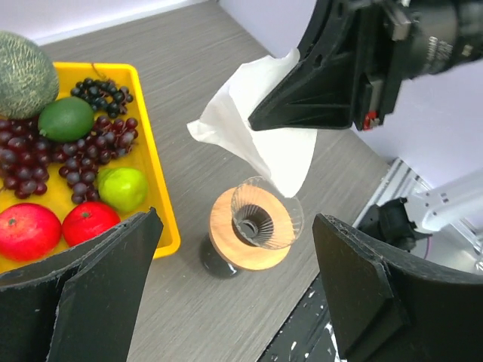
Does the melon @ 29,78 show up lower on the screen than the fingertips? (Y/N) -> N.
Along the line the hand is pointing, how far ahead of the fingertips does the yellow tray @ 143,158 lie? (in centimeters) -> Roughly 29.1 cm.
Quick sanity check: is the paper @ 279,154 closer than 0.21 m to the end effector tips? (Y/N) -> Y
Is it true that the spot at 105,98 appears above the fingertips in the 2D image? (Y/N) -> Y.
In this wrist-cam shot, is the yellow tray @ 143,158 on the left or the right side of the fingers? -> Pretty sure it's left.
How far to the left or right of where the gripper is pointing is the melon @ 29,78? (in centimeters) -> About 28.7 cm to the left.
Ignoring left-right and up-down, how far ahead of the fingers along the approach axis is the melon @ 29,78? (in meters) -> The melon @ 29,78 is 0.287 m ahead.
